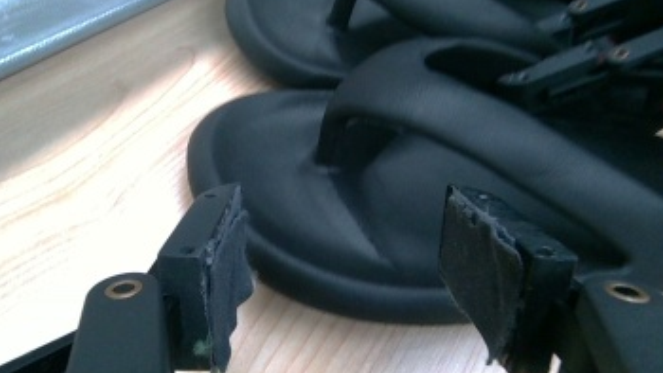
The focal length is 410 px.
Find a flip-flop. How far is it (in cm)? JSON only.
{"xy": [307, 35], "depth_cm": 22.3}
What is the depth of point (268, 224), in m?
0.161
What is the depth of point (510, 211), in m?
0.087
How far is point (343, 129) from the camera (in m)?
0.169
